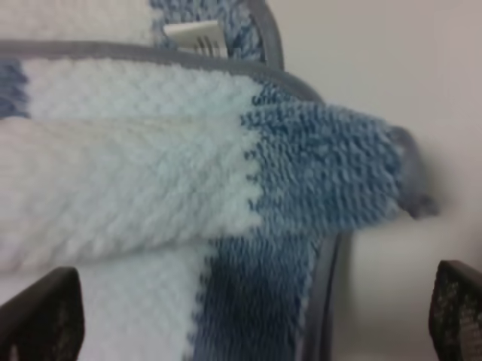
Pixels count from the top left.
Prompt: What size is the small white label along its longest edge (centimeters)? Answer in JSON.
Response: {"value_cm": 1.9}

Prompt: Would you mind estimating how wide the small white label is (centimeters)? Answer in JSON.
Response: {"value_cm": 1.2}

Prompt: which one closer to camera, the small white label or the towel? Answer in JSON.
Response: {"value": "towel"}

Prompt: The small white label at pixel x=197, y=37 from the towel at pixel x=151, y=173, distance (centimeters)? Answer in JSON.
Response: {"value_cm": 6.8}

